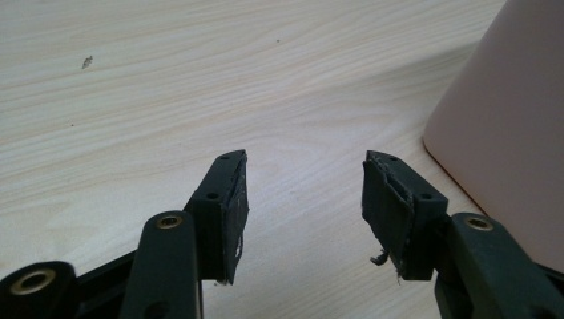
How far is the surface at [261, 33] from where the picture was taken? I need it in millimetres.
I'd estimate 258 mm.
Estimate how far from the lens the surface at [217, 118] is. I need it in millimetres.
198 mm from the camera.
Is the surface at [192, 125] nearer than 500 mm to the camera or not? True or false?
true
How far is it from the surface at [217, 118] over to the surface at [192, 125]? I need it in millimetres.
They're about 17 mm apart.
Tell me the distance from the viewpoint to the surface at [101, 170]. I need it in millimetres.
About 170 mm from the camera.
What's the range from the camera to the surface at [222, 146]? I need it in millimetres.
185 mm or so.
how far apart the surface at [261, 33] and the surface at [222, 146]
I need it in millimetres.
About 129 mm apart.
please estimate depth for the surface at [56, 55]
I need it in millimetres.
It's about 225 mm away.
